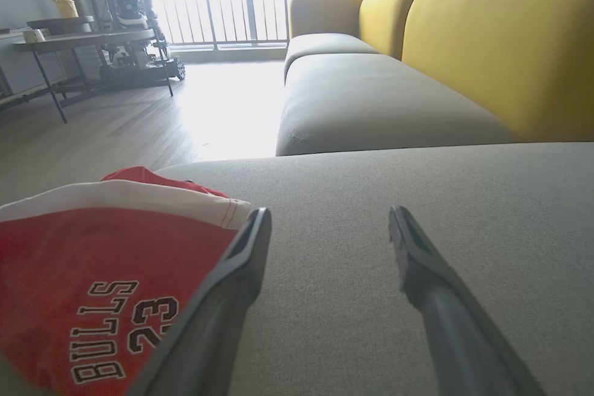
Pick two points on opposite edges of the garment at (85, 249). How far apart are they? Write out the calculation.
True span ≈ 15.3 cm
Edges: (8, 359), (143, 169)
Span in the image = √((143 − 8)² + (359 − 169)²) = 233 px
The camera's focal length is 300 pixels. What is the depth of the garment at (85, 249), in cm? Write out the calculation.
Depth = focal length × true span ÷ span in the image = 300 × 15.3 ÷ 233 = 19.7 cm
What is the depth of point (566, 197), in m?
0.345
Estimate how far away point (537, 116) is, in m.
0.655
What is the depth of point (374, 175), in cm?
40.7
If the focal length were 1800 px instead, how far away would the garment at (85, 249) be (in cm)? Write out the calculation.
Depth = focal length × true span ÷ span in the image = 1800 × 15.3 ÷ 233 = 118.2 cm
